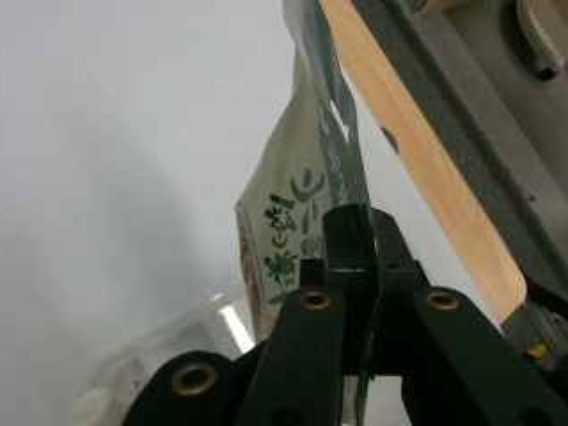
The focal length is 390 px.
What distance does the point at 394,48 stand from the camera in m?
1.34

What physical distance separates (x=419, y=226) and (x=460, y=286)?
77mm

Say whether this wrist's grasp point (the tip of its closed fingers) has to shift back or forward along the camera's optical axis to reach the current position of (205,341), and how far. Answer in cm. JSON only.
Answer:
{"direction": "forward", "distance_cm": 19.6}

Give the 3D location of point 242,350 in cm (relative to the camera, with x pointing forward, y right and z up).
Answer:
(31.2, -3.3, -11.0)

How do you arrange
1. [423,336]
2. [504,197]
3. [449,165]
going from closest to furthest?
1. [423,336]
2. [449,165]
3. [504,197]

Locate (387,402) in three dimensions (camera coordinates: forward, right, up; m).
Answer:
(0.318, 0.088, -0.160)

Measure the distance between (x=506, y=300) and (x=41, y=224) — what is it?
46.7cm

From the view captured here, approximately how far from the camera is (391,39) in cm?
135.3

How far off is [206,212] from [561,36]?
1279 mm

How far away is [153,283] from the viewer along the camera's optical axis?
310 mm

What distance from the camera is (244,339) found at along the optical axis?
315 mm

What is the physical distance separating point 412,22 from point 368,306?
5.202 feet

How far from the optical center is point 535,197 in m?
1.32

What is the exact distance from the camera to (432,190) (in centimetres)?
44.3

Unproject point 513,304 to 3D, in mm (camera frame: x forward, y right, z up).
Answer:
(431, 272, -108)

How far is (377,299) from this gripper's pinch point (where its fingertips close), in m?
0.04

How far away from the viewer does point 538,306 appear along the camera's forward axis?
117.8cm

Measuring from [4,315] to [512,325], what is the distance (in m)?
1.29

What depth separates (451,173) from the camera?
46.1cm

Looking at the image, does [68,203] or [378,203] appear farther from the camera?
[378,203]

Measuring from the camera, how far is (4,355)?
0.888 feet

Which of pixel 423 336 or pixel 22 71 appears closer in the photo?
pixel 423 336

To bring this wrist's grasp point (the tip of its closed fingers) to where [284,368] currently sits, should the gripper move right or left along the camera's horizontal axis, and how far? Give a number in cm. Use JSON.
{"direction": "left", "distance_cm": 1.9}

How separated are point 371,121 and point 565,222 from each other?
1314 millimetres

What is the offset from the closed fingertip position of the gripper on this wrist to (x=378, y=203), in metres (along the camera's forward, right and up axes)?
(0.280, 0.079, 0.016)

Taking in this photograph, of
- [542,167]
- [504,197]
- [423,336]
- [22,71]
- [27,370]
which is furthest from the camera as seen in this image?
[542,167]

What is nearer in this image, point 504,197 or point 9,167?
point 9,167
